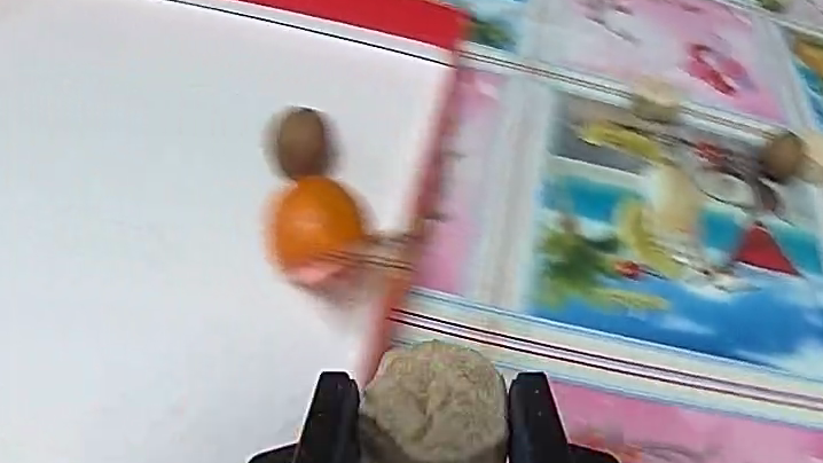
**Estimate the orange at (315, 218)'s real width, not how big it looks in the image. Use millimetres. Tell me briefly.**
The orange at (315, 218): about 28 millimetres.

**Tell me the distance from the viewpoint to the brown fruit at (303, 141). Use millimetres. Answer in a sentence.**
It's 230 millimetres away.

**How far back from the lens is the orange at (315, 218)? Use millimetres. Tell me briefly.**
Close to 197 millimetres.

